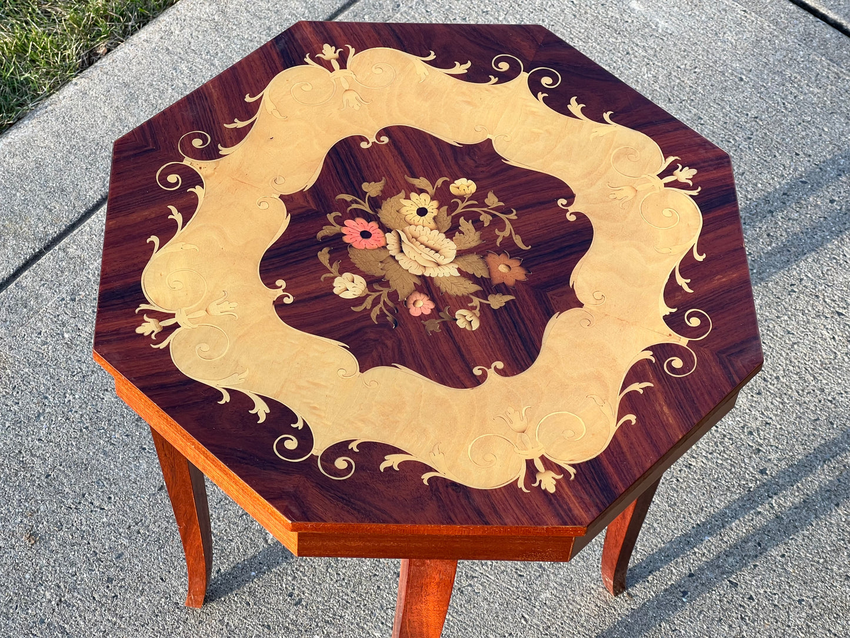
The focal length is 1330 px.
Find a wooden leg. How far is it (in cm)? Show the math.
Position in the image: (188, 517)
Endpoints: (152, 428), (203, 603)
Span in pixels = sqrt((203 - 152)**2 + (603 - 428)**2) = 182 px
Actual span ~ 13.9 cm
Depth = focal length * actual span / span in pixels = 1330 * 13.9 / 182 = 101.6 cm
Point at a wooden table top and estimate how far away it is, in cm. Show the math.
Position in the image: (426, 282)
Endpoints: (105, 262), (752, 308)
Span in pixels = sqrt((752 - 105)**2 + (308 - 262)**2) = 649 px
Actual span ~ 43.8 cm
Depth = focal length * actual span / span in pixels = 1330 * 43.8 / 649 = 89.8 cm
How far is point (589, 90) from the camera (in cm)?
101.2
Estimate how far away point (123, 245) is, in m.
0.907
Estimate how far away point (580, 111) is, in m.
0.999
